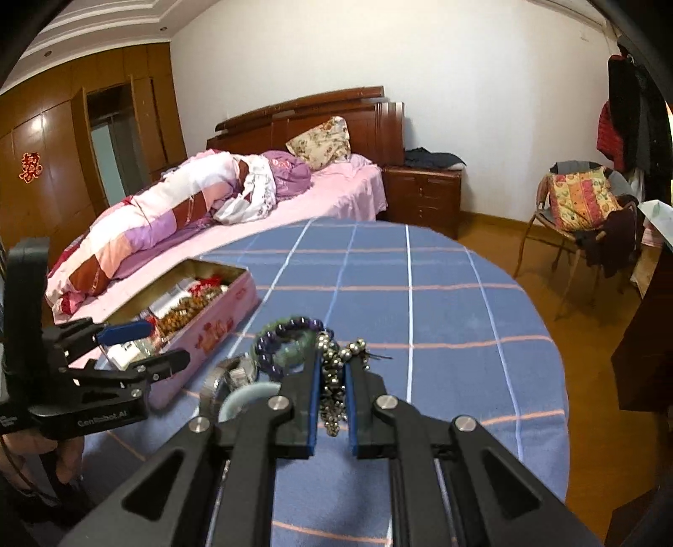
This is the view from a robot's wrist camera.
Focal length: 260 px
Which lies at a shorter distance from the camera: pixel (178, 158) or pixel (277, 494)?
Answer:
pixel (277, 494)
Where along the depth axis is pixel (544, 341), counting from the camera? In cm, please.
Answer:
19.3 centimetres
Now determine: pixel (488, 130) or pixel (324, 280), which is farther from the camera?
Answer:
pixel (488, 130)
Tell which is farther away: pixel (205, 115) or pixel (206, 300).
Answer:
pixel (205, 115)
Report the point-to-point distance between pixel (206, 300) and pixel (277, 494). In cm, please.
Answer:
25.1 centimetres
